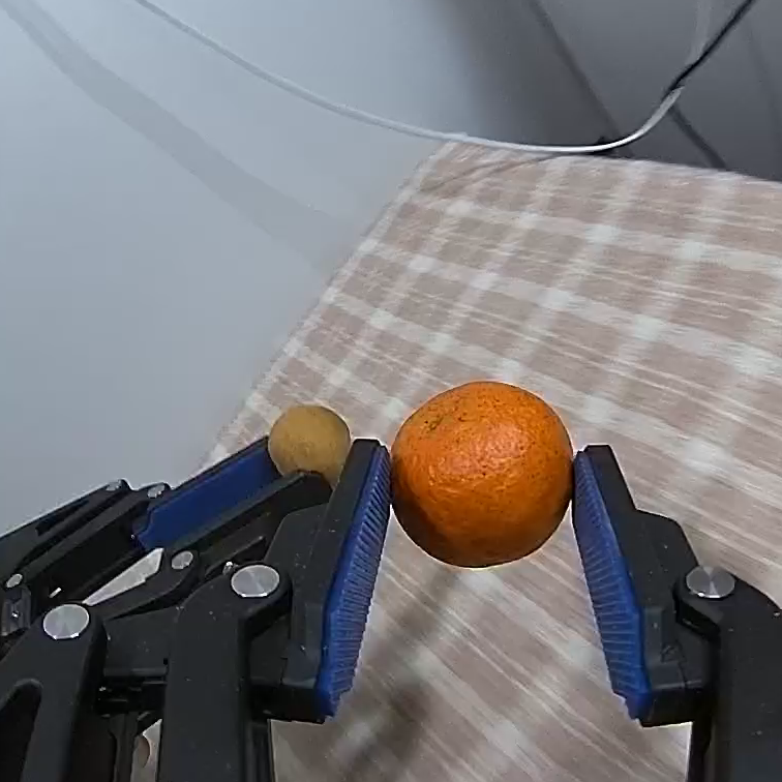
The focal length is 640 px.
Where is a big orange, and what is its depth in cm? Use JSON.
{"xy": [483, 460], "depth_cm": 10.8}
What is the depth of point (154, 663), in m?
0.062
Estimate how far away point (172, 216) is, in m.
0.318
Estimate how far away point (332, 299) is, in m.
0.368
